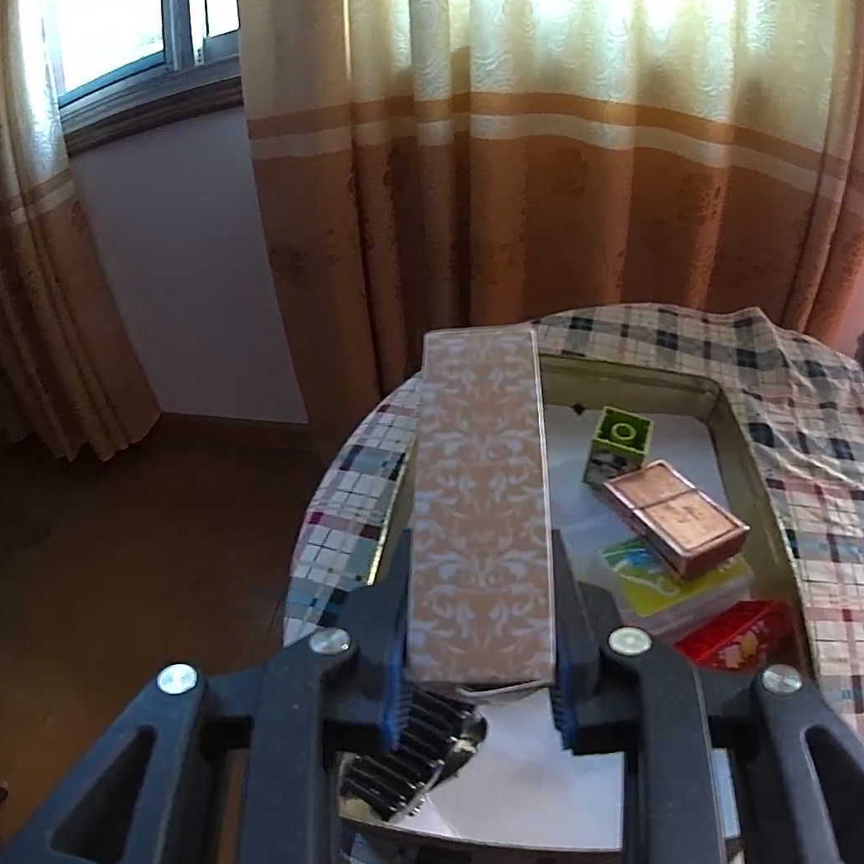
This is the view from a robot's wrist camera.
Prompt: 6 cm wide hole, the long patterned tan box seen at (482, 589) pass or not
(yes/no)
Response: Yes

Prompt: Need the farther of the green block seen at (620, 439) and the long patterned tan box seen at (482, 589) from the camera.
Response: green block

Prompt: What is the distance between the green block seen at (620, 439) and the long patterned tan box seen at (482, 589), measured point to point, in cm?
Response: 21.0

